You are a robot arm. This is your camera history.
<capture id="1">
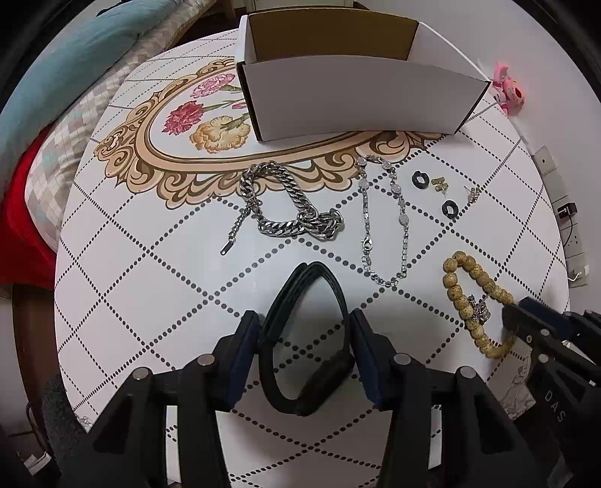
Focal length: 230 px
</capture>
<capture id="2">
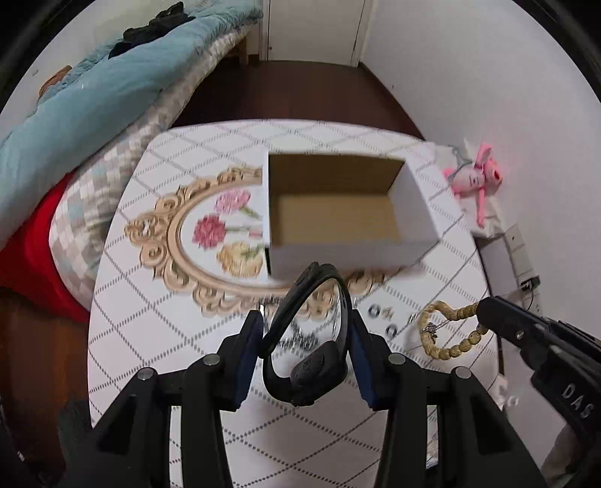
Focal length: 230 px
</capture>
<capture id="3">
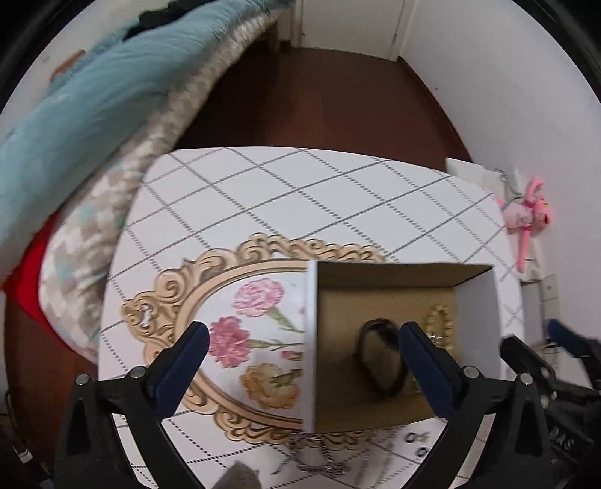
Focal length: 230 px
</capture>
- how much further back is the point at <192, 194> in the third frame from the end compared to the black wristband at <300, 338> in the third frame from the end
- 2.2 centimetres
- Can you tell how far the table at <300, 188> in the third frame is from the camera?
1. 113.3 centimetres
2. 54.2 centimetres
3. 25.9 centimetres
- 3.
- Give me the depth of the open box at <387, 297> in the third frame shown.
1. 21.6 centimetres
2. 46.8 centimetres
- 1.
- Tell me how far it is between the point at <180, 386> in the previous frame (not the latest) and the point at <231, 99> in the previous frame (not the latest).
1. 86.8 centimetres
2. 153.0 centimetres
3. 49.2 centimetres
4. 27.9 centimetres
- 2.
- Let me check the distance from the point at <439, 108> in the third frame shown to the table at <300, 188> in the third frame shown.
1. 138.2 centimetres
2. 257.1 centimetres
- 1.
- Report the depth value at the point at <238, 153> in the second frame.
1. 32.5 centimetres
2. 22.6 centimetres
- 1.
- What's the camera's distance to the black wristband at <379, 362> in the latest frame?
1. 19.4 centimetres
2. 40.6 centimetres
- 1.
